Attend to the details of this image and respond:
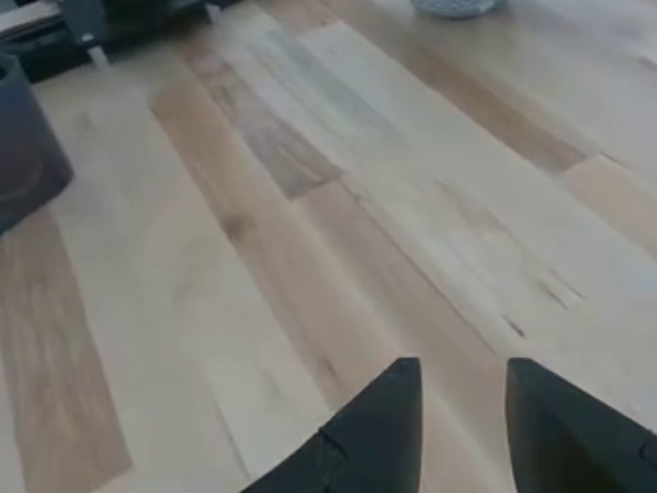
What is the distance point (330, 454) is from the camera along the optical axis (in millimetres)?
68

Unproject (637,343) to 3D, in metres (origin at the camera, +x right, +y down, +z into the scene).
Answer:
(0.141, 0.044, 0.262)

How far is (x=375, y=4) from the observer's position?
0.540 meters

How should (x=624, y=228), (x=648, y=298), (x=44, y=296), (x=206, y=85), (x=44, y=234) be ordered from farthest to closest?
(x=206, y=85) > (x=44, y=234) > (x=44, y=296) > (x=624, y=228) > (x=648, y=298)

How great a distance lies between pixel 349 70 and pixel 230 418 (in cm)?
29.1

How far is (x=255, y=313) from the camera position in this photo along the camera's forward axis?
32.8 centimetres

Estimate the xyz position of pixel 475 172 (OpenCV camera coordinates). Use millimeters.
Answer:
(89, -45, 365)

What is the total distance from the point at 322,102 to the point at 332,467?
408 mm

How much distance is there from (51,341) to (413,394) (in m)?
0.308

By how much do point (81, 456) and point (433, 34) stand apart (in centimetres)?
38.3

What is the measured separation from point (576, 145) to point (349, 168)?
0.467 ft

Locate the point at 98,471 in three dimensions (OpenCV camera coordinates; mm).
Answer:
(-102, 101, 284)

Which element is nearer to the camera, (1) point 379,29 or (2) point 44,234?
(2) point 44,234

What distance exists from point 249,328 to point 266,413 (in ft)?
0.172

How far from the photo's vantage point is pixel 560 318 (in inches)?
11.05

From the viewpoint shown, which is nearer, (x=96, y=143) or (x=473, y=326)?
(x=473, y=326)

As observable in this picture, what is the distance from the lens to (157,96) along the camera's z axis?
20.01 inches

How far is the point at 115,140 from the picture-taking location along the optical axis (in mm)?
476

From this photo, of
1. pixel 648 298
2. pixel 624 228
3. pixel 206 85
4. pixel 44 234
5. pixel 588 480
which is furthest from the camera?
pixel 206 85

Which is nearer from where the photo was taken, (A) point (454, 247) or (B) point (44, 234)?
(A) point (454, 247)

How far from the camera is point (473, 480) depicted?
0.783 ft

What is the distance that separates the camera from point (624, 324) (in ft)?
0.885

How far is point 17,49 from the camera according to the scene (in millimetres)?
572
